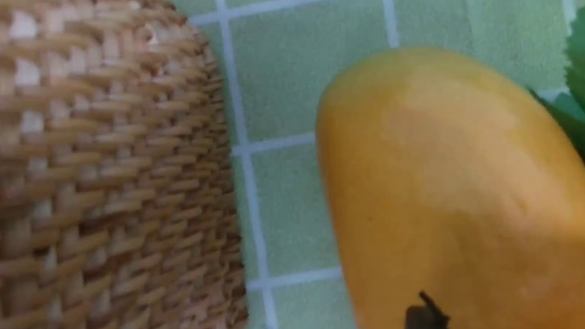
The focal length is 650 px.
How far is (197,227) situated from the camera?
0.159 meters

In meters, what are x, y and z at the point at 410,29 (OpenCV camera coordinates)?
(0.034, -0.039, 0.188)

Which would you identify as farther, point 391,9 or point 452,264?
point 391,9

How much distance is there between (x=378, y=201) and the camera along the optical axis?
13.6cm

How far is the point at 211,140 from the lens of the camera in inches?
6.90

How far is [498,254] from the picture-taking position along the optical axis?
12.6 centimetres

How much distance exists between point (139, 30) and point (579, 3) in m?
0.117

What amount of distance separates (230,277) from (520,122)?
3.48 inches

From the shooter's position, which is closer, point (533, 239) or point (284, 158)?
point (533, 239)

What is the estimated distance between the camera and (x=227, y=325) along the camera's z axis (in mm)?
171

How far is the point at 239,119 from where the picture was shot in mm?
195

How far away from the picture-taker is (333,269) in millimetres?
187

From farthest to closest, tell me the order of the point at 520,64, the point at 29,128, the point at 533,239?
the point at 520,64 > the point at 533,239 > the point at 29,128

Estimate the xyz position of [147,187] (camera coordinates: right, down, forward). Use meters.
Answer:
(-0.029, 0.005, 0.136)

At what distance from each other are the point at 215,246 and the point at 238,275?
0.019 m

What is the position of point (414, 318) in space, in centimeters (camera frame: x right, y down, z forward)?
(2.0, 2.5, 10.5)

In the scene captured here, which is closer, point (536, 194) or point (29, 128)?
point (29, 128)

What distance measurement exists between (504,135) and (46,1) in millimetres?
87

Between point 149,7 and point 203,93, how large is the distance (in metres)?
0.026

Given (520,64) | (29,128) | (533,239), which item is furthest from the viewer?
(520,64)

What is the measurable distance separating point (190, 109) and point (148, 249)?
0.044m

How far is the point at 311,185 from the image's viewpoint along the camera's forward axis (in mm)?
189

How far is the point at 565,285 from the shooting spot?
12.4 cm
